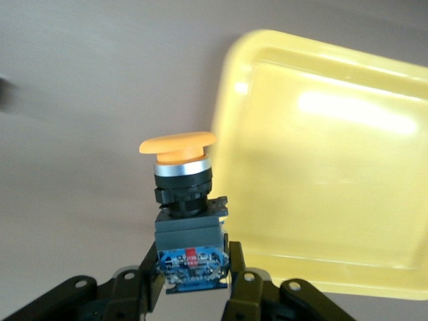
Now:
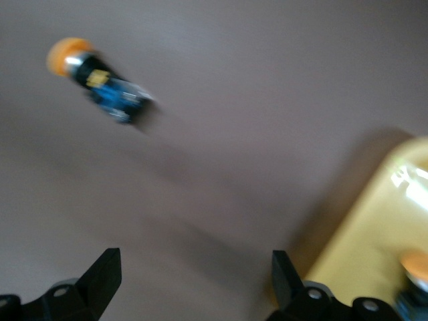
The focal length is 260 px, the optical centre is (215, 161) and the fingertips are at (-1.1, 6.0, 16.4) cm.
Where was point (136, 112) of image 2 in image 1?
out of view
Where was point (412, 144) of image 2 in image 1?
[240, 42]
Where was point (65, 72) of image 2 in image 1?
out of view
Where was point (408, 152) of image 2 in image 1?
[239, 50]
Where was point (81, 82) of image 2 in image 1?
out of view
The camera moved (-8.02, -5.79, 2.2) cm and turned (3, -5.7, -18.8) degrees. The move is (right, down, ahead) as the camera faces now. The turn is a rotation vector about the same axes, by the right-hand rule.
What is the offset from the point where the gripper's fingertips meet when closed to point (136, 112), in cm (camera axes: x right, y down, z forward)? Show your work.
In image 1: out of view, so can't triangulate
Depth ≈ 23.4 cm
Right of the camera = (x − centre x) × depth / focal length = (136 − 215) × 23.4 / 260 = -7.1 cm
Down from the camera = (y − centre y) × depth / focal length = (112 − 161) × 23.4 / 260 = -4.4 cm
Offset = (right, down, depth) − fingertips = (-7.1, -4.4, 23.4) − (-1.1, 6.0, 16.4) = (-6.0, -10.4, 7.0) cm
Between the fingers? no
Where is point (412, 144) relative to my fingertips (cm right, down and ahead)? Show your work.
In image 1: (240, 42)
Lens distortion: small
With the camera's turn undone = (240, 42) rotated by (-3, 5.7, 18.8) degrees = (300, 74)
Shift in x = 300 − 412 = -112 px
Pixels from centre = 300 − 215 = 85 px
Depth = (focal length × move right − pixels from centre × move ahead) / shift = (260 × (-8.02) − 85 × 2.2) / (-112) = (-2085.2 − 187) / (-112) = -2272.2 / (-112) = 20.3 cm
Right of the camera ≈ 15.6 cm
Down from the camera ≈ -1.3 cm
Offset = (right, down, depth) − fingertips = (15.6, -1.3, 20.3) − (-1.1, 6.0, 16.4) = (16.7, -7.3, 3.9) cm
Between the fingers? no
